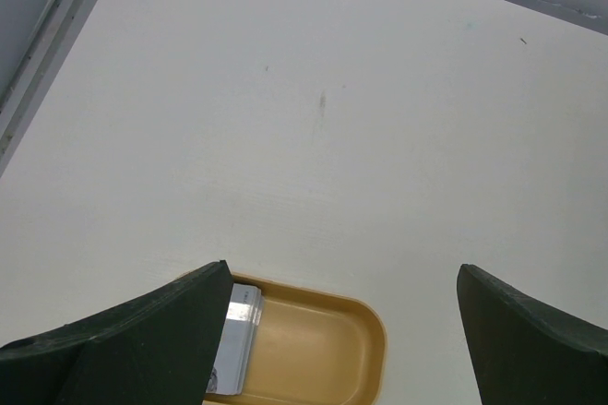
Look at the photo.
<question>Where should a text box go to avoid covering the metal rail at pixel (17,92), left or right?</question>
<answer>right</answer>
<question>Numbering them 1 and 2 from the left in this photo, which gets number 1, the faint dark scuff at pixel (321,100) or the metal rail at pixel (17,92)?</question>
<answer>the metal rail</answer>
